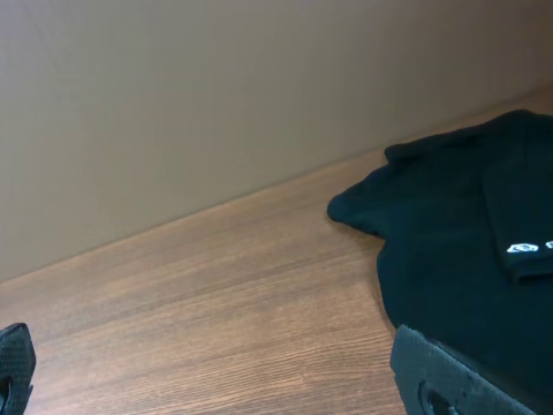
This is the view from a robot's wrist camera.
Query: Does a rightward nudge carry the small white logo at 517,248 toward the centre or away from the centre of the image?
a. toward the centre
b. away from the centre
Result: b. away from the centre
Query: With the camera held level facing north, which way from centre lies the garment at 476,200, east or west?
a. west
b. east
Result: b. east
